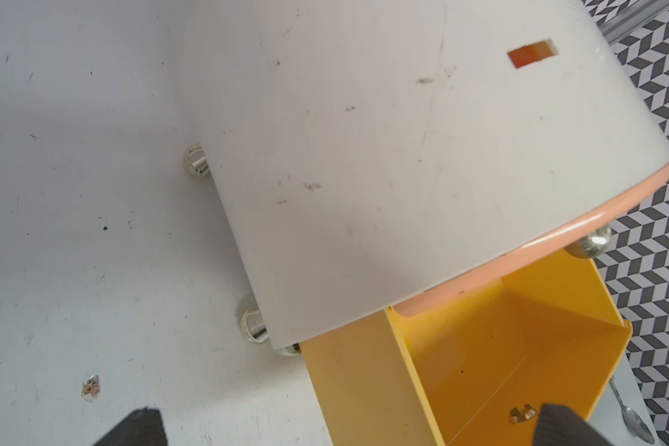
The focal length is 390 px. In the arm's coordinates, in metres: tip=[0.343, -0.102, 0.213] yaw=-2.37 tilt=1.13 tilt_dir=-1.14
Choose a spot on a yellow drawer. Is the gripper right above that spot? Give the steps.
Yellow drawer: at (404, 380)
Spot straight below the gripper: (127, 430)
Offset right in the image ~ 0.061 m
Offset up in the image ~ 0.013 m
Image right, in the arm's axes = (cos(yaw), sin(yaw)) = (cos(-2.37), sin(-2.37)) = (-0.717, -0.697)
Image up, in the arm's axes = (-sin(yaw), cos(yaw)) = (0.697, -0.717)
Move = offset right * image right + offset up * image up = 0.061 * (-0.717, -0.697) + 0.013 * (0.697, -0.717) = (-0.035, -0.052) m
New position = tip + move = (0.343, -0.102) + (-0.035, -0.052) = (0.308, -0.154) m
Length of the move = sqrt((-0.035)**2 + (-0.052)**2) = 0.063 m
Lined up (within 0.02 m)? 0.063 >= 0.02, so no
